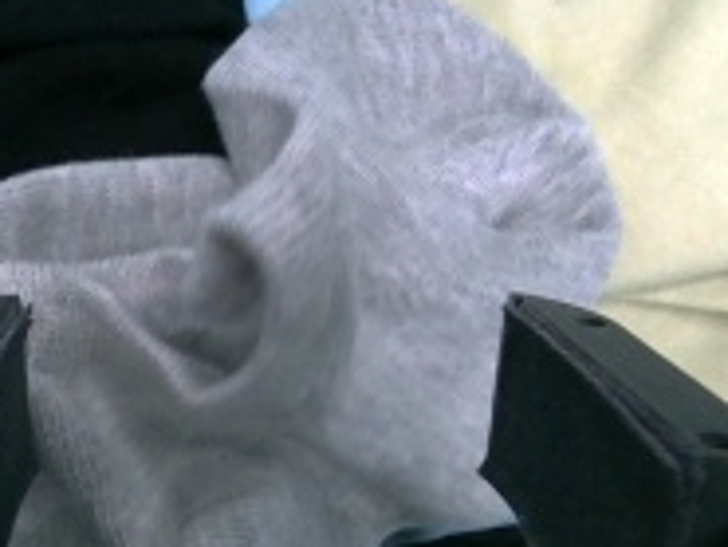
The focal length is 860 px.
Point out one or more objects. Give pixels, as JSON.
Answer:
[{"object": "grey sock", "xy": [332, 281]}]

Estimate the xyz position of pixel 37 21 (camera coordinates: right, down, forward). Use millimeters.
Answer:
(-52, -40, 130)

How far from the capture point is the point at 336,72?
0.385 feet

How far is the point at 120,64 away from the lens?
133mm

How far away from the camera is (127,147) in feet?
0.430

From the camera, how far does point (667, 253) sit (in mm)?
175

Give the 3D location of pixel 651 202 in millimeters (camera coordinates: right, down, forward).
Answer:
(52, -13, 176)

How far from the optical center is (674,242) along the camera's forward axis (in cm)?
17.5

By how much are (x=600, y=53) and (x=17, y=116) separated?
0.114 m

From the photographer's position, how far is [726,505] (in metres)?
0.077

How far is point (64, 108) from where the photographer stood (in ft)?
0.425

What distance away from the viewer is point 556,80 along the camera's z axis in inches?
7.02
